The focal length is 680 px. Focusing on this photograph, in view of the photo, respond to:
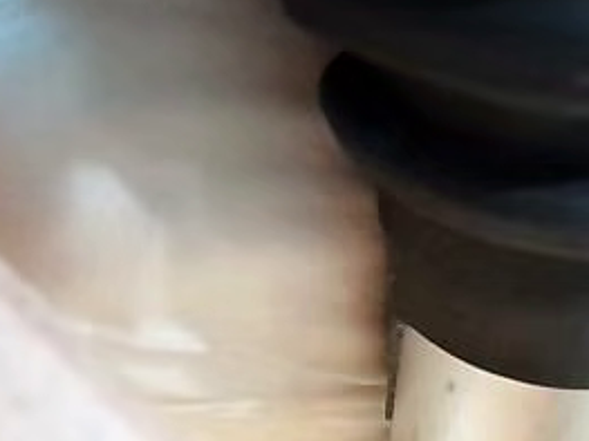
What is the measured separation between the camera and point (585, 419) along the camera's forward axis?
0.072 metres

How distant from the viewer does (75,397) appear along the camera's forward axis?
67 mm

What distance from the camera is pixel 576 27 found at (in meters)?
0.055

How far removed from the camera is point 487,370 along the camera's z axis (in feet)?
0.232

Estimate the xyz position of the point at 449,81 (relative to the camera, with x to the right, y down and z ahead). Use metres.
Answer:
(0.013, -0.012, 0.064)

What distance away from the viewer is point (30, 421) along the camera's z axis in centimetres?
6.6

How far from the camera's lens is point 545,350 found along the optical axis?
0.068m

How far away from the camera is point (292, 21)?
7.2cm

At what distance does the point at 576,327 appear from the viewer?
0.220 ft

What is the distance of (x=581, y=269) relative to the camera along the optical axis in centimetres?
6.8
